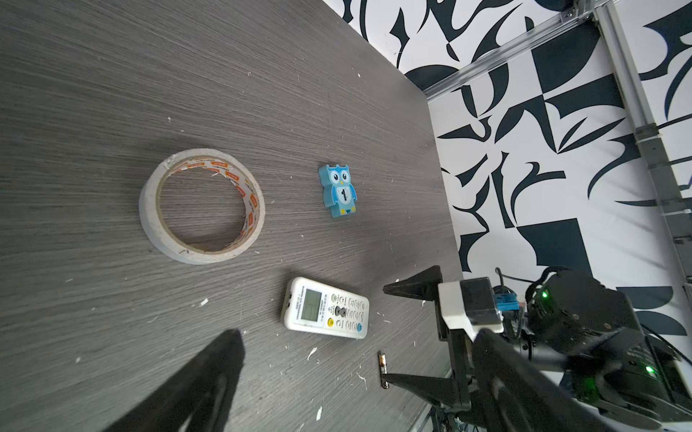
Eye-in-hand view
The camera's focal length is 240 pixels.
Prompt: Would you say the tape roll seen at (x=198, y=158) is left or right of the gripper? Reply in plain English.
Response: In this image, the tape roll seen at (x=198, y=158) sits on the gripper's left.

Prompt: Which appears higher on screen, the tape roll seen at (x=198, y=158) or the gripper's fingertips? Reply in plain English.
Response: In the camera image, the tape roll seen at (x=198, y=158) appears higher than the gripper's fingertips.

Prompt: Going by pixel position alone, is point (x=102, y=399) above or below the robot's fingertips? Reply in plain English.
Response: Point (x=102, y=399) appears below the robot's fingertips in the image.

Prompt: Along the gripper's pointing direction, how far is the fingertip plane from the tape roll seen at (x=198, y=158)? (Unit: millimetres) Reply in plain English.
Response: Measured along the approach axis, the fingertips are short of the tape roll seen at (x=198, y=158) by 142 mm.

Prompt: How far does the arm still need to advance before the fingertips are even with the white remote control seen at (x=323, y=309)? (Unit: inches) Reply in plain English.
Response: The approach-axis offset between the TCP and the white remote control seen at (x=323, y=309) is 5 in.

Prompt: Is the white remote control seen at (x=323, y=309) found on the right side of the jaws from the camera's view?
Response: no

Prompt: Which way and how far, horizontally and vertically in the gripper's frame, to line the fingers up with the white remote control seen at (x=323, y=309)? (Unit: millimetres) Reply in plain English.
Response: The in-plane displacement from the gripper axis to the white remote control seen at (x=323, y=309) amounts to 33 mm to the left and 135 mm down.

